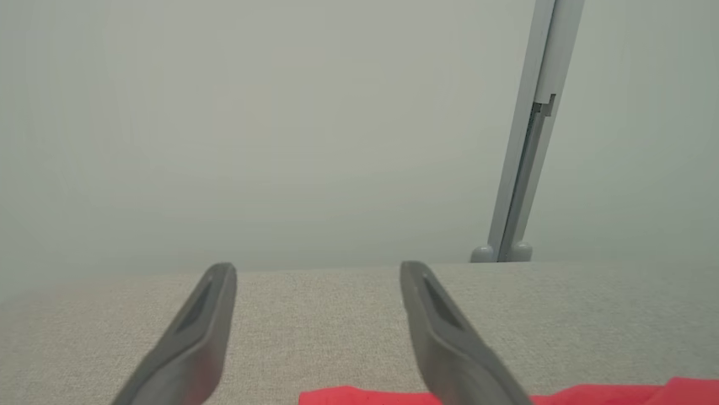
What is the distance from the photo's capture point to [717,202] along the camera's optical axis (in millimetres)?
811

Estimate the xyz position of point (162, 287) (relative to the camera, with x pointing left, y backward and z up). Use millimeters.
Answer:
(202, -400, -86)

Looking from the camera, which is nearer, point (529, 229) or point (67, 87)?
point (67, 87)

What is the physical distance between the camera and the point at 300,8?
23.27 inches

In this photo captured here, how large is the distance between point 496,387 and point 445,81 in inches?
25.10

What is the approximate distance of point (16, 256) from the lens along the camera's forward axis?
2.062 feet

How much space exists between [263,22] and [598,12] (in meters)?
0.498

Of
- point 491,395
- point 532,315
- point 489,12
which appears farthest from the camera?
point 489,12

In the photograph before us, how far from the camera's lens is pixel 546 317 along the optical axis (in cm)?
35.9

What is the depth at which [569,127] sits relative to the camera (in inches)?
28.39

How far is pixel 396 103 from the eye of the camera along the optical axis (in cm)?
65.9

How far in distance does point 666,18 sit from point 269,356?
768mm

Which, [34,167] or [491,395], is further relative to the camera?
[34,167]

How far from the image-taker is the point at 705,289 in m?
0.424

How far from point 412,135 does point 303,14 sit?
241 millimetres

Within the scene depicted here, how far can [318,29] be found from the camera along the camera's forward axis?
1.984 ft

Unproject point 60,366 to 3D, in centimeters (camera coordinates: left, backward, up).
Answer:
(22.9, -28.4, -12.5)

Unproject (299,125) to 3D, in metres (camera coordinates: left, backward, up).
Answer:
(0.093, -0.644, 0.118)

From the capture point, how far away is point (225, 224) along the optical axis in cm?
67.7

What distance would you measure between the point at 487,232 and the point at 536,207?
96mm

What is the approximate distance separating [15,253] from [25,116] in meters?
0.236

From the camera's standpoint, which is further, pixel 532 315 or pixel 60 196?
pixel 60 196

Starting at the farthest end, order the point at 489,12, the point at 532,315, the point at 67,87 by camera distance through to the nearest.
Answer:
the point at 489,12 → the point at 67,87 → the point at 532,315
